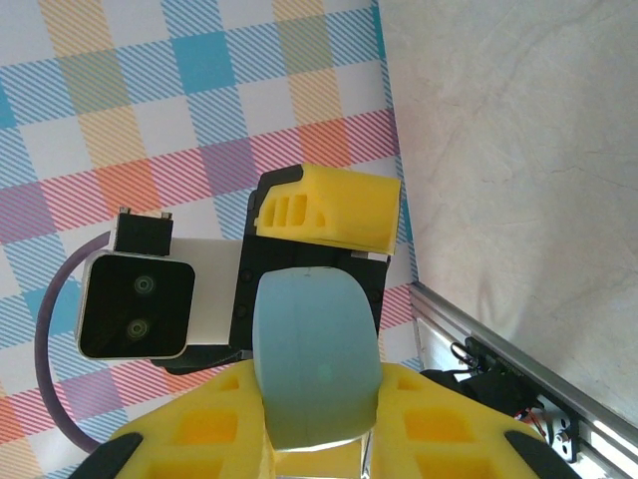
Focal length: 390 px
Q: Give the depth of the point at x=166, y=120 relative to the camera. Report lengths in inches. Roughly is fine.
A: The point at x=166, y=120 sits about 26 inches away.
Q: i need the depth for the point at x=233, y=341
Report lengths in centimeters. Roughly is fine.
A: That's 18 centimeters.
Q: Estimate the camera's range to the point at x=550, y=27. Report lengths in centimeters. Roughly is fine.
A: It's 33 centimeters away.
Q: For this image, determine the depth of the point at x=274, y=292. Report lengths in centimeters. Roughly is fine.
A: It's about 9 centimeters away.
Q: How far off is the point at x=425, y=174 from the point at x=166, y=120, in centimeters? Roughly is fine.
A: Best guess: 44 centimeters.
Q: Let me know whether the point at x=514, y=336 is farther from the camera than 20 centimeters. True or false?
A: True.
